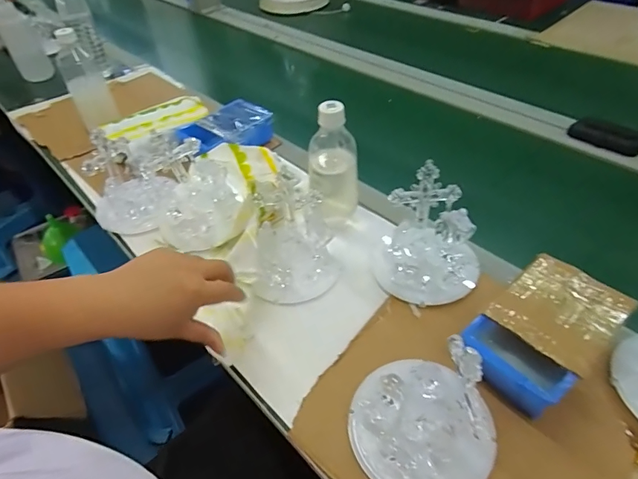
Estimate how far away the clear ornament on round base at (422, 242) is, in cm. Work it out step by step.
Edges: (427, 159), (426, 306)
Actual size ≈ 17.4 cm
Size in pixels = √((427 − 426)² + (306 − 159)²) = 147 px
Focal length ≈ 430 px
Distance from the camera = focal length × actual size ÷ size in pixels = 430 × 17.4 ÷ 147 = 50.9 cm
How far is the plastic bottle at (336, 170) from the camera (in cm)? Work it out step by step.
Edges: (331, 100), (334, 223)
Actual size ≈ 16.0 cm
Size in pixels = √((334 − 331)² + (223 − 100)²) = 123 px
Distance from the camera = focal length × actual size ÷ size in pixels = 430 × 16.0 ÷ 123 = 55.9 cm
